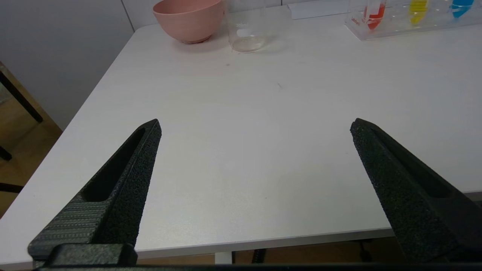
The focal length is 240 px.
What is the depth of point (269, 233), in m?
0.211
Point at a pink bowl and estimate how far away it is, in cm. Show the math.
Location: (189, 18)
Opposite edges: (158, 21), (221, 21)
Apparent size = 221 - 158 = 63 px
Real size ~ 12.2 cm
Depth = focal length * real size / apparent size = 240 * 12.2 / 63 = 46.5 cm
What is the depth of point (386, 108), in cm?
29.9
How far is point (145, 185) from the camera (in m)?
0.098
